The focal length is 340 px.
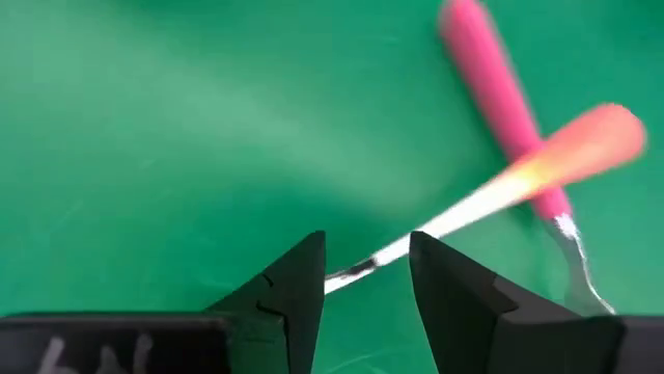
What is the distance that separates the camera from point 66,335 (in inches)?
1.34

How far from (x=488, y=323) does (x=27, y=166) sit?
0.17 m

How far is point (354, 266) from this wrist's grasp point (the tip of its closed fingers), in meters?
0.04

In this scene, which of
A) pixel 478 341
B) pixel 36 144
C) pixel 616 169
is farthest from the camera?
pixel 616 169

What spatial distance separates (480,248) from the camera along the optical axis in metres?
0.16

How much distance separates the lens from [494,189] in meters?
0.15

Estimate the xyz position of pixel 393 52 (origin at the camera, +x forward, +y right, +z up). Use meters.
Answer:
(0.153, 0.026, 0.063)

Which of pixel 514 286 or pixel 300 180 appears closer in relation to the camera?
pixel 514 286

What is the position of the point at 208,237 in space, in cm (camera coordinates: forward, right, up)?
(14.1, -5.4, -2.0)

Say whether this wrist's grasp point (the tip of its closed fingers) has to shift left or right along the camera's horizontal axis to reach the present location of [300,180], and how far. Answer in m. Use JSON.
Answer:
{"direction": "left", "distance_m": 0.026}

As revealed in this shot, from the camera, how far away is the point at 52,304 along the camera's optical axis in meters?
0.13

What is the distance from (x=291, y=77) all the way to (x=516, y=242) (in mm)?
130

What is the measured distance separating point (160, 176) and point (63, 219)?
0.134ft

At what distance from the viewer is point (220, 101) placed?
0.466 feet

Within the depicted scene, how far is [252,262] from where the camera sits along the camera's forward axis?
14.3 cm

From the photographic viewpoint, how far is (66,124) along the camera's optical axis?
13.4 centimetres

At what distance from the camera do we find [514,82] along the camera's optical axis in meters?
0.15

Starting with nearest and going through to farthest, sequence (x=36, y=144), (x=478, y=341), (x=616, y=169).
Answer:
1. (x=478, y=341)
2. (x=36, y=144)
3. (x=616, y=169)

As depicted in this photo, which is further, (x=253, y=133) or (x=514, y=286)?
(x=253, y=133)

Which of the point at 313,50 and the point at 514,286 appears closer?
the point at 514,286

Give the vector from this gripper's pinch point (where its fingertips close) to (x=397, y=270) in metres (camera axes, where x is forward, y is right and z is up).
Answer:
(0.042, 0.017, -0.018)

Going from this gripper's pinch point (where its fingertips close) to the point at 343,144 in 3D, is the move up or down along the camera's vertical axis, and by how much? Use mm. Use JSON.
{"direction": "up", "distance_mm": 38}

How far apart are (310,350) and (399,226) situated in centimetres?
8.2

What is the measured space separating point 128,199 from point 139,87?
47 mm

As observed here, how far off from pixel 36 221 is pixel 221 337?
0.477ft

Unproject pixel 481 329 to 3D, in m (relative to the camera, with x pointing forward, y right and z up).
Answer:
(0.063, 0.027, -0.026)

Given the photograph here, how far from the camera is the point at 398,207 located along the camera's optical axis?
15.2 cm
